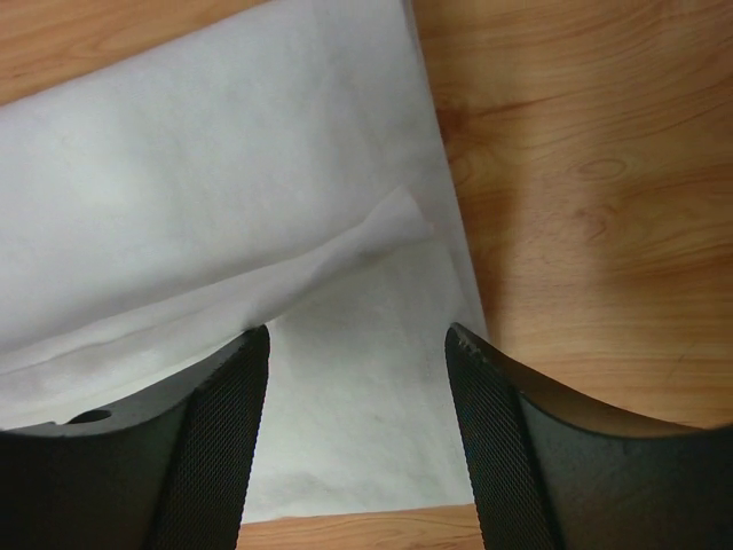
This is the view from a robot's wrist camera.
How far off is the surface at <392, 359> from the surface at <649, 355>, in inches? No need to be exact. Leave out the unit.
4
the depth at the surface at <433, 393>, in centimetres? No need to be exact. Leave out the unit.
16
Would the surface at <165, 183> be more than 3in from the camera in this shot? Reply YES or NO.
YES
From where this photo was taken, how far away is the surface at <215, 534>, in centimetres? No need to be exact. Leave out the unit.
9
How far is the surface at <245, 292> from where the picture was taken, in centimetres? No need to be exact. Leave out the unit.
16
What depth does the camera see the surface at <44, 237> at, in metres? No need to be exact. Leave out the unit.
0.18
